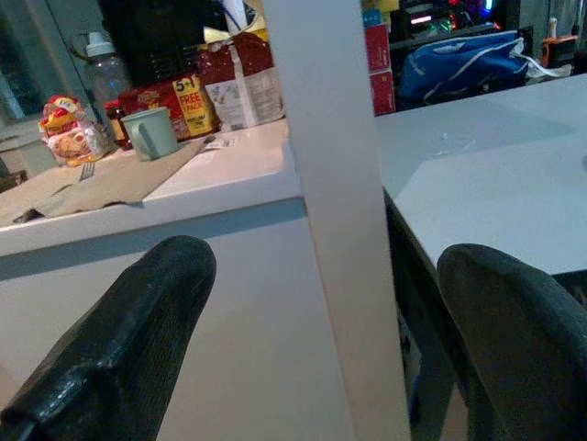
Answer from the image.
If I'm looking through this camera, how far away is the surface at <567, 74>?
93.0 centimeters.
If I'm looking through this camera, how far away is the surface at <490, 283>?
8.0 centimeters.
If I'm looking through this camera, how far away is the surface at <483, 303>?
8.2 centimeters.
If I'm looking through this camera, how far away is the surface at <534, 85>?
88.0 centimeters.
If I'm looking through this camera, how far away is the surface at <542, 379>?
6.4 centimeters.
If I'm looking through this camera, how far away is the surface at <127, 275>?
7.5 centimeters.
